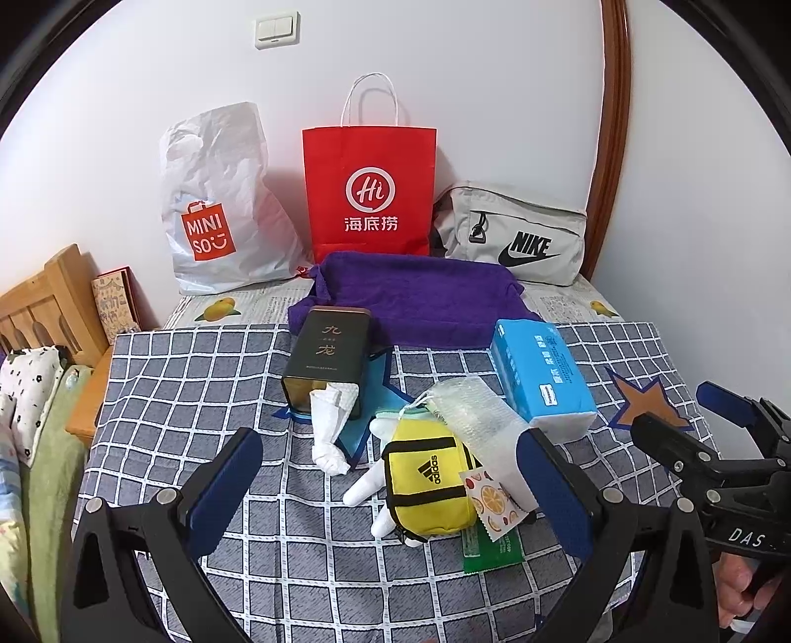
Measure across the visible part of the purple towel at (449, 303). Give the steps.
Physical span: about 33.4 cm
Endpoints: (314, 294), (527, 309)
Apparent span = sqrt((527 - 314)^2 + (309 - 294)^2) = 214 px
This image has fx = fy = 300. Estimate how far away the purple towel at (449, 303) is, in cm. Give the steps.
Distance from the camera = focal length * physical span / apparent span = 300 * 33.4 / 214 = 46.8 cm
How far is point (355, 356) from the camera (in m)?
0.309
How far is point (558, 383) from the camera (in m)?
0.290
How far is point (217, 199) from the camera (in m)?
0.371
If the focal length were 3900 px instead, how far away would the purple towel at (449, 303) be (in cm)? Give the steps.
Distance from the camera = focal length * physical span / apparent span = 3900 * 33.4 / 214 = 608.7 cm
